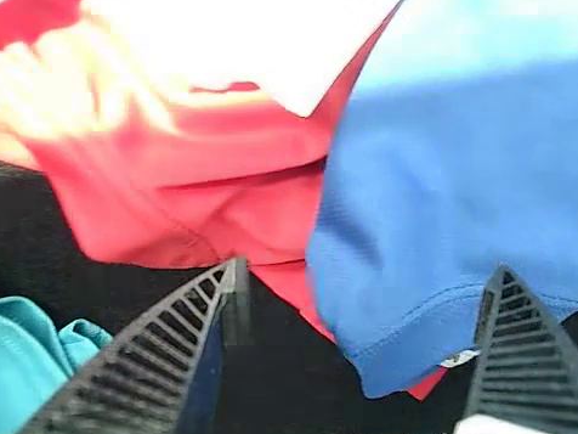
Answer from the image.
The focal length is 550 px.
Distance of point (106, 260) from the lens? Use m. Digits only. 0.216
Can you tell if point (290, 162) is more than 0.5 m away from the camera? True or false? False
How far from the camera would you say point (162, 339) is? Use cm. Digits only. 10.4
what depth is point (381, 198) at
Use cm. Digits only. 20.4
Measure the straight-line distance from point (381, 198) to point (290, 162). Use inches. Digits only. 1.4
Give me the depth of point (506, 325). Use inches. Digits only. 4.2
